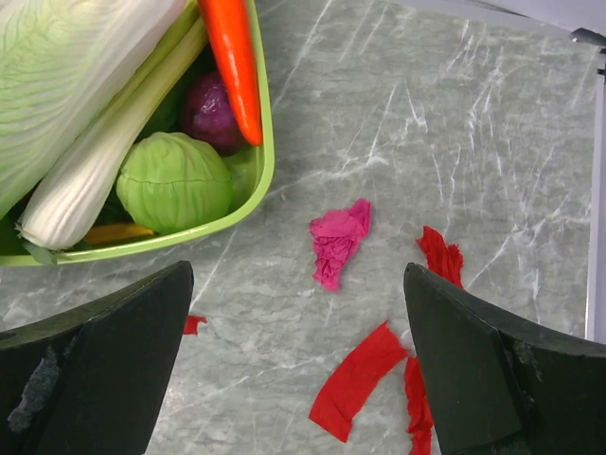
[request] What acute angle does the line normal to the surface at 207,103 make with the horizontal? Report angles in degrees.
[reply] 80
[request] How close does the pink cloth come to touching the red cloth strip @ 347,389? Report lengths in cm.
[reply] 5.4
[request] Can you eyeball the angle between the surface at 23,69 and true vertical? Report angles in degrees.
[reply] 70
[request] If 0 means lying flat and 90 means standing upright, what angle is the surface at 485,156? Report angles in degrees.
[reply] 0
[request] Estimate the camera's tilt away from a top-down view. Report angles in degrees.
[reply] 9
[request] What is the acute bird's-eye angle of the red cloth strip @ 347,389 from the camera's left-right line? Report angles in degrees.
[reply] 51
